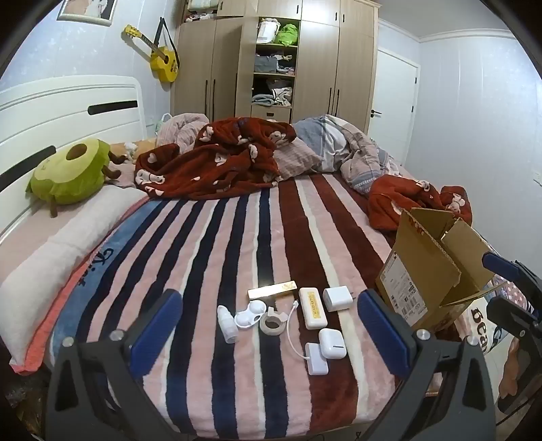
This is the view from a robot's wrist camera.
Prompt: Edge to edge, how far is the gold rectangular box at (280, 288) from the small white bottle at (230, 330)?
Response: 1.9 inches

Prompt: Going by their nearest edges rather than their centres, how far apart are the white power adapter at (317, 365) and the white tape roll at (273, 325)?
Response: 1.7 inches

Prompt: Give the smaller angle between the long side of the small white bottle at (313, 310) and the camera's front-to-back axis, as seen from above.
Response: 7 degrees

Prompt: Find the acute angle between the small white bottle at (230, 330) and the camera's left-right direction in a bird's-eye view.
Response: 63 degrees

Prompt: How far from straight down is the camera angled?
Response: 59 degrees

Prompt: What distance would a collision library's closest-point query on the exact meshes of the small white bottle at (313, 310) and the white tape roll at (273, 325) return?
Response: 1.3 inches

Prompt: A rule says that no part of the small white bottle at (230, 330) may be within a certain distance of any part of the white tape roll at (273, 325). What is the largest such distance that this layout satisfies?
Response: 1.4 inches

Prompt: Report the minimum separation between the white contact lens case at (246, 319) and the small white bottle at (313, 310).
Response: 2.4 inches

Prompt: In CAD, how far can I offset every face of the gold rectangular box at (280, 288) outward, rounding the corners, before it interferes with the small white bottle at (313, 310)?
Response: 0.4 inches

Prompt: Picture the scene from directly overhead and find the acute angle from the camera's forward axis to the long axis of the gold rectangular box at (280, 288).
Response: 71 degrees

